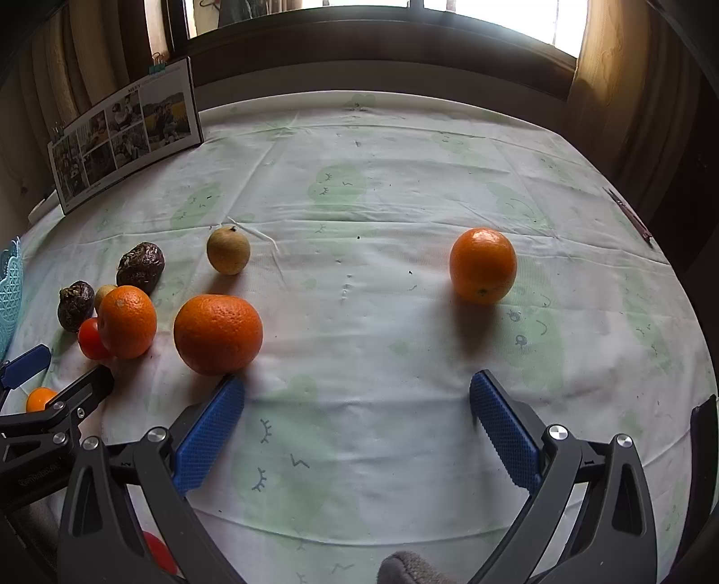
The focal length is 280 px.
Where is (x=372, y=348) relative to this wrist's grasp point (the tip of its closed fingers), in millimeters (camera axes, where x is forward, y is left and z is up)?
(-5, -6, 13)

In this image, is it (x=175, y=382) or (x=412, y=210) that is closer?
(x=175, y=382)

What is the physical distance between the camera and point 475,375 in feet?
0.350

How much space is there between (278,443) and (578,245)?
0.243 m

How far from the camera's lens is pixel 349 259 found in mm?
157

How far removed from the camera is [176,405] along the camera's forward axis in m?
0.106

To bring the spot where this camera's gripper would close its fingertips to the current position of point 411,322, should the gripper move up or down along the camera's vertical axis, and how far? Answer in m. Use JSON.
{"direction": "up", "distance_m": 0.024}

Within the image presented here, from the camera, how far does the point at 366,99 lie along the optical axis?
1.075ft

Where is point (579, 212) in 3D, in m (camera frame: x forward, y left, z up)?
(0.195, -0.217, 0.082)

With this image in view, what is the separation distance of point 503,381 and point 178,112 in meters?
0.452

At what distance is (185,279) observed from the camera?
15.2 centimetres

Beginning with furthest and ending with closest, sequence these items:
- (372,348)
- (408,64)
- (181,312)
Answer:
(408,64) → (372,348) → (181,312)

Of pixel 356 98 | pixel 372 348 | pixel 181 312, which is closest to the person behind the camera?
pixel 181 312

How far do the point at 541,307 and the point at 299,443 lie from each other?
146 millimetres

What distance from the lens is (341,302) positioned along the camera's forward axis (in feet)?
0.458

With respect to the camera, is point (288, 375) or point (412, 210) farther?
point (412, 210)

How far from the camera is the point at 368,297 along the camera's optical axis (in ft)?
0.463

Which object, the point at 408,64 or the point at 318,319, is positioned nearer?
the point at 318,319

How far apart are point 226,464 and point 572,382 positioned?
171mm

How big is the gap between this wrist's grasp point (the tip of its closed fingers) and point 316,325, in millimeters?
30

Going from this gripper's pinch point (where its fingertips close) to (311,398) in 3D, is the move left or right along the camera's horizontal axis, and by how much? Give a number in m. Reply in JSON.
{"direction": "left", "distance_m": 0.020}

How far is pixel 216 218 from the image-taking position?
0.614ft

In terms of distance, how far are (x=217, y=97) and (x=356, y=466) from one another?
825 millimetres

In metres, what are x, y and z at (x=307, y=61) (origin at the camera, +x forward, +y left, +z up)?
(0.477, 0.118, 0.565)

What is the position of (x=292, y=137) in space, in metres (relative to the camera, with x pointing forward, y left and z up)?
(0.269, 0.072, 0.180)

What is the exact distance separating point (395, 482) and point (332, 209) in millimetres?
167

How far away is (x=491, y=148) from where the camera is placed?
259 mm
